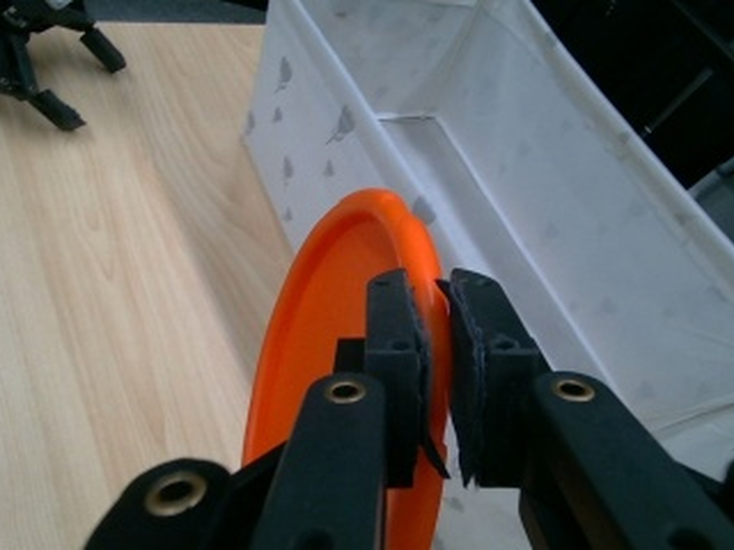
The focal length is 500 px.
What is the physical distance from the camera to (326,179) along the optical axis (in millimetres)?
378

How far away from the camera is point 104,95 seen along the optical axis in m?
0.50

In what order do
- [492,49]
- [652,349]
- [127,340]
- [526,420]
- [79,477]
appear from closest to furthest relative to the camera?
[526,420] < [79,477] < [127,340] < [652,349] < [492,49]

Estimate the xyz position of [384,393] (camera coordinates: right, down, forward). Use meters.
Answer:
(0.003, 0.017, 0.073)

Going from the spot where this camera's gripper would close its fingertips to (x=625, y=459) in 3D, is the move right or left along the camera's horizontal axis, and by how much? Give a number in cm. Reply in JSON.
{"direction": "right", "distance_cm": 1.7}

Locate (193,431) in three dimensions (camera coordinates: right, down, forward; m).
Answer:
(-0.127, 0.116, 0.371)

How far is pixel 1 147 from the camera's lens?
0.44 metres

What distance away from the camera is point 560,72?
1.603 ft

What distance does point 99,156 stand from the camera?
1.526ft

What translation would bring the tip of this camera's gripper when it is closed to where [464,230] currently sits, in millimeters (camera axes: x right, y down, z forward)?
(98, -58, 455)

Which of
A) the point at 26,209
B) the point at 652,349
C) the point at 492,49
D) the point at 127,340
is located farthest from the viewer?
the point at 492,49

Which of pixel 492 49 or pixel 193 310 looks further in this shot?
pixel 492 49

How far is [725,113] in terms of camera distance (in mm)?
1694

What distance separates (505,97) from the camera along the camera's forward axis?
0.56m

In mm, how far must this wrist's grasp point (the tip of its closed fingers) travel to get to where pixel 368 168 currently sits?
229

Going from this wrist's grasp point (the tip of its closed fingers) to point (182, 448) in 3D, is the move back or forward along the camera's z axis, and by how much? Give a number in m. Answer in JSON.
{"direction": "forward", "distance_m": 0.252}

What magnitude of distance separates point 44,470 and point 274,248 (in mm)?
242

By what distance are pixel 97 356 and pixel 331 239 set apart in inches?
10.13

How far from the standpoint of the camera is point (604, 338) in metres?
0.52

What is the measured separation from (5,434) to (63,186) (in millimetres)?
209

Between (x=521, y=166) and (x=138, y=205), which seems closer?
(x=138, y=205)

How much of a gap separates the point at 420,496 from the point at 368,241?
0.12 metres

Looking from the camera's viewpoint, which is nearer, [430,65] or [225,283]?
[225,283]

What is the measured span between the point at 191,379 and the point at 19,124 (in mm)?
285

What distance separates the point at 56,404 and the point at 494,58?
1.734 feet

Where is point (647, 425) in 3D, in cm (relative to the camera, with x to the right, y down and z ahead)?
(28.2, 15.1, 48.6)

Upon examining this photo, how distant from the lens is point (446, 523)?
34.4 centimetres
